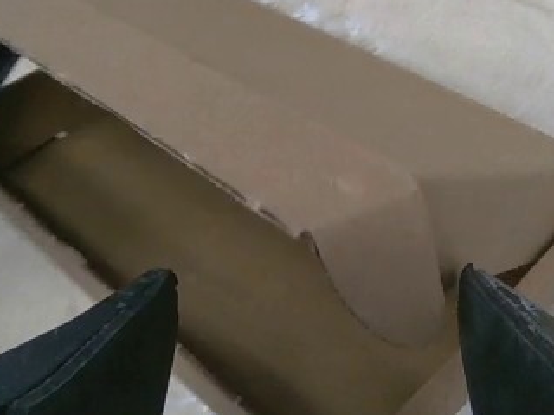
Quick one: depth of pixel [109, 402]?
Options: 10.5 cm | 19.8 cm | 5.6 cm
10.5 cm
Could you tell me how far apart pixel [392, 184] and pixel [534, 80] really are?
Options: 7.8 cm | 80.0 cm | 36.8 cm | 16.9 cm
16.9 cm
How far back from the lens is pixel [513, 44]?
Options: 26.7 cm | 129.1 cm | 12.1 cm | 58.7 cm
26.7 cm
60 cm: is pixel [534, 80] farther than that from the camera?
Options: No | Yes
No
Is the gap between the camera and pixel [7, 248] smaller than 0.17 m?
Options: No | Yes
No
